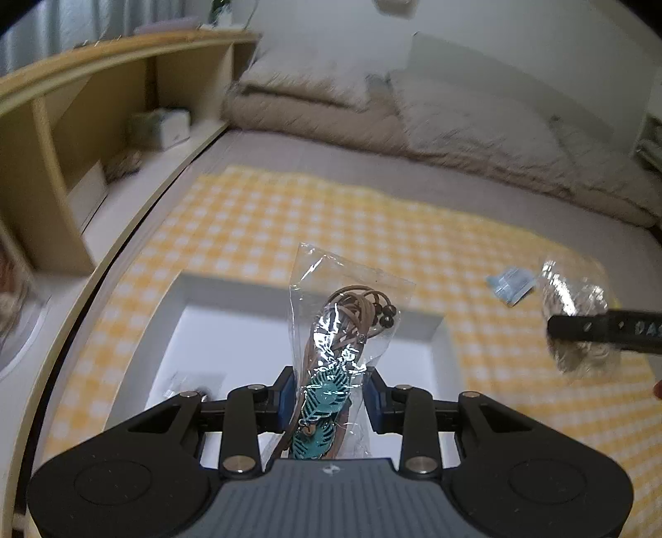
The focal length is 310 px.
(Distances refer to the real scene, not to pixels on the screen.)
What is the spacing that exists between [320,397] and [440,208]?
57.3cm

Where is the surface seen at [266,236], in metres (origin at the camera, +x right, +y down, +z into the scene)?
(-0.095, -0.098, 0.446)

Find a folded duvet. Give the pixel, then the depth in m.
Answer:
[372, 104], 0.767 m

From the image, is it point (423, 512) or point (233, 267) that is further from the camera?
point (233, 267)

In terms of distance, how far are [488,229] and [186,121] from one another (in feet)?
2.367

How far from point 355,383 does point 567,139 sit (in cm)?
138.6

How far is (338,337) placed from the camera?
0.152 metres

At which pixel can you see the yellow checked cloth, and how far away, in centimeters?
[257,224], 46.1 centimeters

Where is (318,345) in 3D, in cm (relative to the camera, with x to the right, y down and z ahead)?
(-0.6, 2.1, 15.0)

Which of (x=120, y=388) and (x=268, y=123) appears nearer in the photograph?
(x=120, y=388)

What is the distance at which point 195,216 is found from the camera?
44.5 centimetres

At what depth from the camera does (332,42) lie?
811mm

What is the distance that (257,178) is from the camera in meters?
0.553

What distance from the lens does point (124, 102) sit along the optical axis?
517mm

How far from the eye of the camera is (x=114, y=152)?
0.542m

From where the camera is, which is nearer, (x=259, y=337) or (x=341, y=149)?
(x=259, y=337)

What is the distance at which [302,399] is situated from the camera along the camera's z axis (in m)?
0.136

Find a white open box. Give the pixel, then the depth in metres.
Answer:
[232,331], 0.321 metres

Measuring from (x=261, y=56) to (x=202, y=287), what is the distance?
81.3 centimetres

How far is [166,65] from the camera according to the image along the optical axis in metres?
0.587

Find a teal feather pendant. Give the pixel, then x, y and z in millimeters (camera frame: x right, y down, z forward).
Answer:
[327, 393], at (-2, 41, 136)
